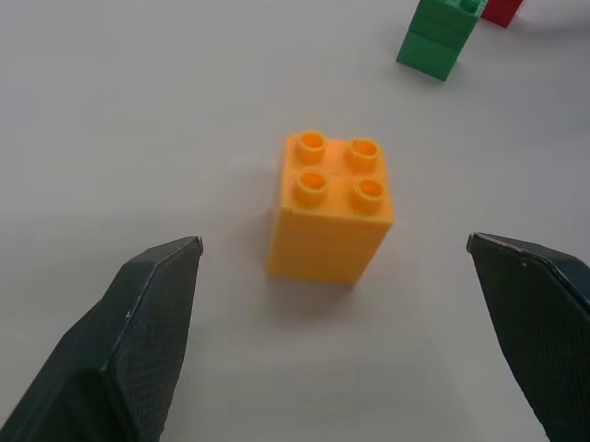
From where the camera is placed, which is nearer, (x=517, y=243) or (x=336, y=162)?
(x=517, y=243)

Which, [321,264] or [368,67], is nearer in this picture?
[321,264]

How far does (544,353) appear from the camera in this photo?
0.07 metres

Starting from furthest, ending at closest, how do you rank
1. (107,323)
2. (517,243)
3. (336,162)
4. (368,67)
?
(368,67) > (336,162) > (517,243) > (107,323)

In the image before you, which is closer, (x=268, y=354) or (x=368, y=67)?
(x=268, y=354)

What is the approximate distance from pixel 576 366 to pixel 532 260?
0.066 feet

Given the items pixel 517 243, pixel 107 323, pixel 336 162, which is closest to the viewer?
pixel 107 323

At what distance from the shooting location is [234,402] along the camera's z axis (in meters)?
0.10

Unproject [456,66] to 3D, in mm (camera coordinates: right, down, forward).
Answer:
(95, -90, 230)

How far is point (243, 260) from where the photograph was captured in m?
0.13

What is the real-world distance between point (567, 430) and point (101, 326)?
0.08m

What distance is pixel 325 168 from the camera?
0.395ft

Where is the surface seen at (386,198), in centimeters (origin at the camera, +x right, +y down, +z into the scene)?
(2.6, -0.7, 11.5)

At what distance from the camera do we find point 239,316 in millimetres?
120

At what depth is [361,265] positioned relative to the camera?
126 millimetres

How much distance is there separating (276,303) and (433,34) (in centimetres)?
17.2

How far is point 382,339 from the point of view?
122mm

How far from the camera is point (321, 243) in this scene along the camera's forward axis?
11.8 centimetres

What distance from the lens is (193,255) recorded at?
0.09 metres

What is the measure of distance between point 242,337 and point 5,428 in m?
0.07

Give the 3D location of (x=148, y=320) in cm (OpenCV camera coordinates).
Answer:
(-2.4, 1.7, 6.5)

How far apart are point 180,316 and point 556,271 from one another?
7.2cm

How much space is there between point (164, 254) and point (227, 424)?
0.152 feet
